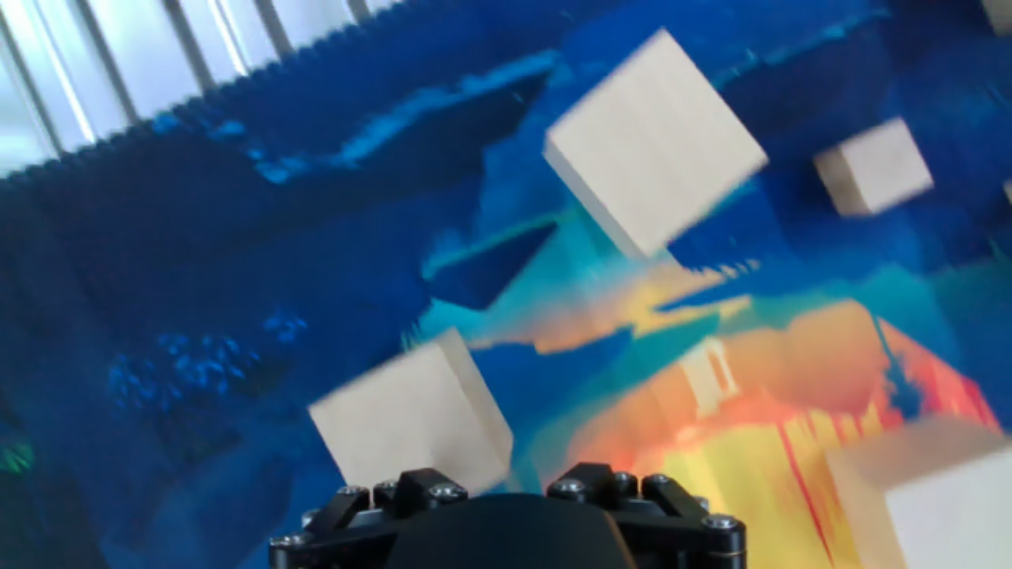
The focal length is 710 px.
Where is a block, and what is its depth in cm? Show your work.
Location: (652, 149)
Opposite edges: (598, 85), (704, 214)
Size in the image = √((704 − 598)² + (214 − 85)²) = 167 px
Actual size ≈ 6.4 cm
Depth = focal length × actual size / size in the image = 710 × 6.4 / 167 = 27.2 cm
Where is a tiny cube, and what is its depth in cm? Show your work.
Location: (873, 171)
Opposite edges: (856, 137), (891, 206)
Size in the image = √((891 − 856)² + (206 − 137)²) = 77 px
Actual size ≈ 3.2 cm
Depth = focal length × actual size / size in the image = 710 × 3.2 / 77 = 29.5 cm
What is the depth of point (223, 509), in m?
0.35
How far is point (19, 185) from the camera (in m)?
0.34
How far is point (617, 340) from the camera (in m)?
0.34
